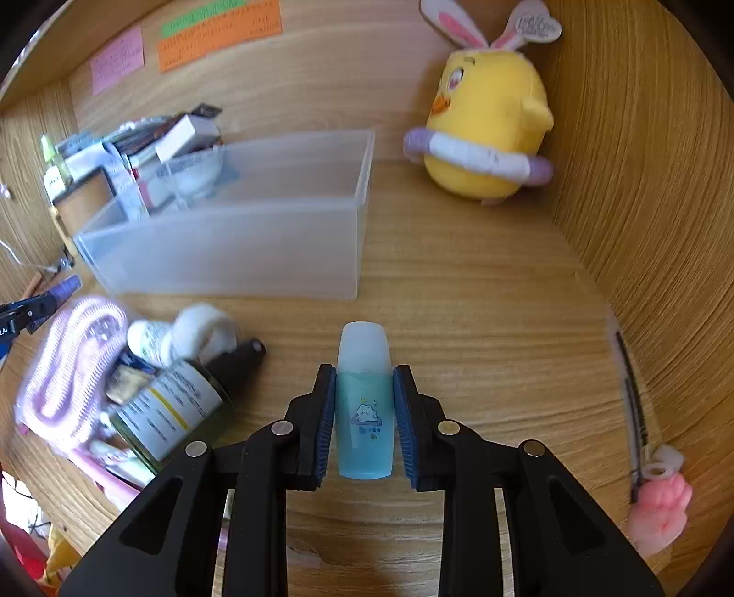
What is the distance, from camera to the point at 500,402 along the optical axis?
13.2cm

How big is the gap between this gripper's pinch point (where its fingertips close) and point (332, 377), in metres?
0.02

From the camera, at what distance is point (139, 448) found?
0.07m

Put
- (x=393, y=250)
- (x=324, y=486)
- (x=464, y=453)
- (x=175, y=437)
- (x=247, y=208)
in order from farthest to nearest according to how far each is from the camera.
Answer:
1. (x=393, y=250)
2. (x=247, y=208)
3. (x=324, y=486)
4. (x=175, y=437)
5. (x=464, y=453)

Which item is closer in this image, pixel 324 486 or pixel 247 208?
pixel 324 486

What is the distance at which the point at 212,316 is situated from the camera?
13.6 cm

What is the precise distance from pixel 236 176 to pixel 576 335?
13.95 inches

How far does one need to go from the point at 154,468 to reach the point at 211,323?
3.14 inches

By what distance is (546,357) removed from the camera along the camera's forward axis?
0.481 feet

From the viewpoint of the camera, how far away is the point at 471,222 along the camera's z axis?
9.80 inches

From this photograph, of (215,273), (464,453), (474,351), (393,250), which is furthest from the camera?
(393,250)

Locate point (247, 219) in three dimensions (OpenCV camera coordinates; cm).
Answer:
(-6.1, -4.6, 13.9)

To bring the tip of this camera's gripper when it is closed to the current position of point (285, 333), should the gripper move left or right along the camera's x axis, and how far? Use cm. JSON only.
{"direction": "left", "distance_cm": 4.8}

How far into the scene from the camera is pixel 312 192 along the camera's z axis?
28.8 cm

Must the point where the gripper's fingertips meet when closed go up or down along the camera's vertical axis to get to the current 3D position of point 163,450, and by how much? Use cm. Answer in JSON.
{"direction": "down", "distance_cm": 2.0}

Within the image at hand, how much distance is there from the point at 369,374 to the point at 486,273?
13.8 centimetres

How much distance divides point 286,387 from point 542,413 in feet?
0.47

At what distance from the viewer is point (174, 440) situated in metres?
0.09

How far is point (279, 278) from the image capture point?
0.576ft

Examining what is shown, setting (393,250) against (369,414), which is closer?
(369,414)

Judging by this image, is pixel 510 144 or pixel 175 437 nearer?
pixel 175 437

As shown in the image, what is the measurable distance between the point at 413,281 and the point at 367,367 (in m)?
0.10

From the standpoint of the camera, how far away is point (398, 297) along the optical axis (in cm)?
18.7

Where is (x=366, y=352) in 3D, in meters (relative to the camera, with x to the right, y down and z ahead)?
(0.002, 0.020, 0.116)

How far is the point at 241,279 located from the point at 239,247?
3.0cm

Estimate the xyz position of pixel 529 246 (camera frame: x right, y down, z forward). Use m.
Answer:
(0.153, -0.053, 0.222)

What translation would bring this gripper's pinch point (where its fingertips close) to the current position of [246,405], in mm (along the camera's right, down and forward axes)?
(-64, 18, 9)
